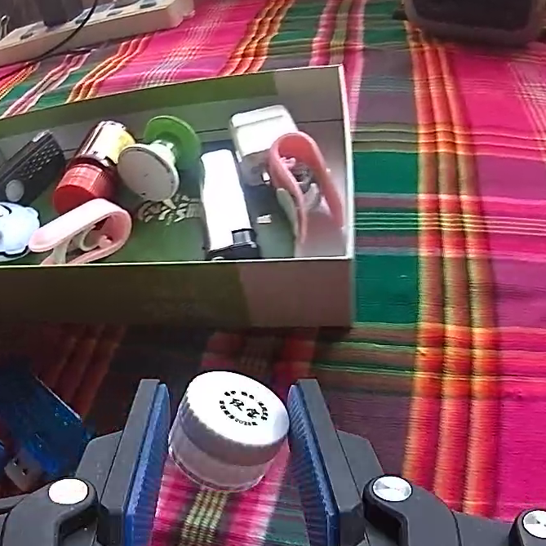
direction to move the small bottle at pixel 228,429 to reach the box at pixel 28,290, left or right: left
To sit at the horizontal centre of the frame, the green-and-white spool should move right.
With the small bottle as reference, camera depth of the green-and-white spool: farther.
